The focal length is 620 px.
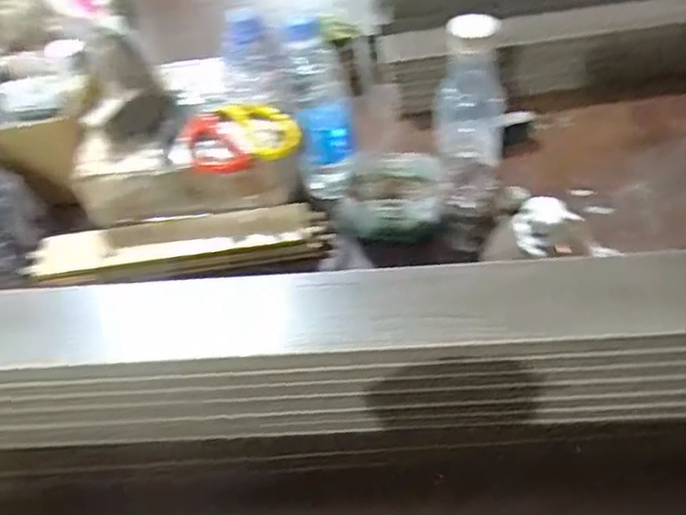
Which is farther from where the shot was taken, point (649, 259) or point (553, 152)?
point (553, 152)

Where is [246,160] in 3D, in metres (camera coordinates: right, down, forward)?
(-0.100, -0.102, 0.656)

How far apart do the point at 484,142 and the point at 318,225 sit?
0.198 m

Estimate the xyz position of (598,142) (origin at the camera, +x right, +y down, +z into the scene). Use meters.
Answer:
(0.299, -0.134, 0.715)

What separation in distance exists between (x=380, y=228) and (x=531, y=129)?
276 millimetres

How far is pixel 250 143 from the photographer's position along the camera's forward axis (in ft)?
2.146

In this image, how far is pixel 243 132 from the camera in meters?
0.657

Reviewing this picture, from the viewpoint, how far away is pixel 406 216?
63.4cm

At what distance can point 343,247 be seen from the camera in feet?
2.256

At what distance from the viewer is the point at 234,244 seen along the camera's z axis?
66.9 cm

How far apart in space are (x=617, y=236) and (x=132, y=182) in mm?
539

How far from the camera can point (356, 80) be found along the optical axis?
899 mm

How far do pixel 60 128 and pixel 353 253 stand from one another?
0.359 meters

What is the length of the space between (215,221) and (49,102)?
0.221 metres

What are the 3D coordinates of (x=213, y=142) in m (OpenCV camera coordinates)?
(-0.136, -0.121, 0.659)

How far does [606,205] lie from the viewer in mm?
689

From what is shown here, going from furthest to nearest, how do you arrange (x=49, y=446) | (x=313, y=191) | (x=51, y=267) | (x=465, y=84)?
(x=313, y=191) > (x=51, y=267) > (x=465, y=84) > (x=49, y=446)

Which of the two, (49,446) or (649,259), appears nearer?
(649,259)

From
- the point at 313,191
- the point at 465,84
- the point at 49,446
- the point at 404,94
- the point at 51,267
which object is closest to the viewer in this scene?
the point at 49,446

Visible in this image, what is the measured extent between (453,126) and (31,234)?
467 millimetres

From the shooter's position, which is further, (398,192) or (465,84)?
(398,192)

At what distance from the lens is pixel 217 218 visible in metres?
0.679

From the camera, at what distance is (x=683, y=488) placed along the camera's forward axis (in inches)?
18.31
